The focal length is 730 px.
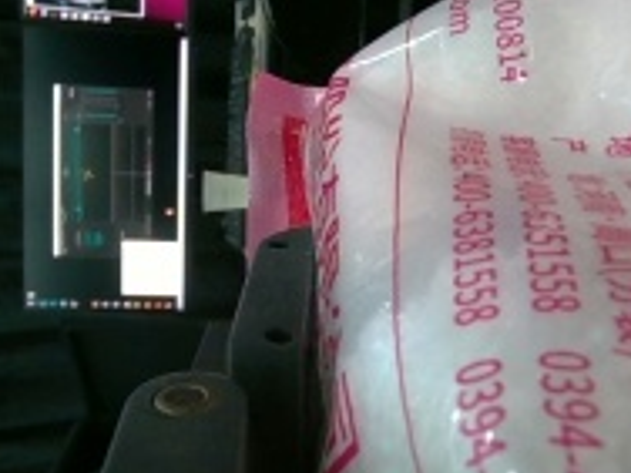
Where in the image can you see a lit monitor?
(105, 105)

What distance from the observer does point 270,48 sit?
4.343ft

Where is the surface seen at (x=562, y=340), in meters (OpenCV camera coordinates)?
(0.024, 0.010, 0.068)

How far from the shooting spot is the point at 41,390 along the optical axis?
2176 millimetres

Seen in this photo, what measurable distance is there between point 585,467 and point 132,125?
184.9 cm

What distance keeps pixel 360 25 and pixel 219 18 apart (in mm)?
660

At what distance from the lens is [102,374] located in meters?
2.109

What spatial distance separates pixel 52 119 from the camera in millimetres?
1824

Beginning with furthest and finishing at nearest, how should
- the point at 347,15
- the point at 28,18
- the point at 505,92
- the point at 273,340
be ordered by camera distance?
the point at 28,18 → the point at 347,15 → the point at 505,92 → the point at 273,340

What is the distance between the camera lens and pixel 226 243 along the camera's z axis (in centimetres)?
184.4

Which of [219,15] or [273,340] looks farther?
[219,15]

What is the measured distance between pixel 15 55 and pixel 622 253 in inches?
88.57

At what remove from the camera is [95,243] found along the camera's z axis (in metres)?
1.833

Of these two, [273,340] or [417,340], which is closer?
[417,340]

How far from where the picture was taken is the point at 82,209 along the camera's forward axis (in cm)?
182.8

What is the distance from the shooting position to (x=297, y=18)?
131.1 cm

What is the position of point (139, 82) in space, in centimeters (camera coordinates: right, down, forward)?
(-42.4, -37.2, 183.1)
